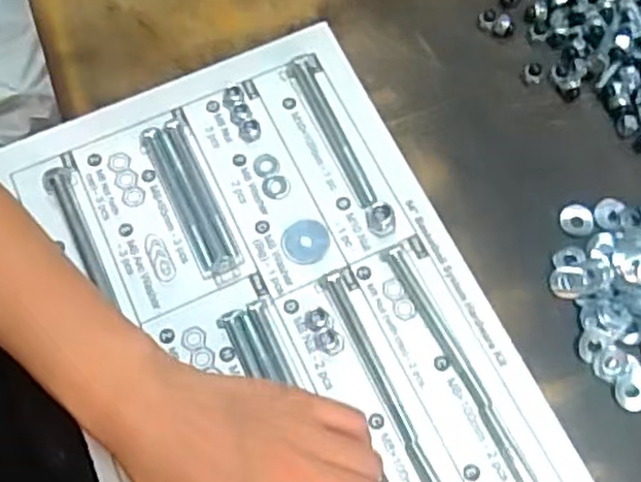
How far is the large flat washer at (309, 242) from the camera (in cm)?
43.4
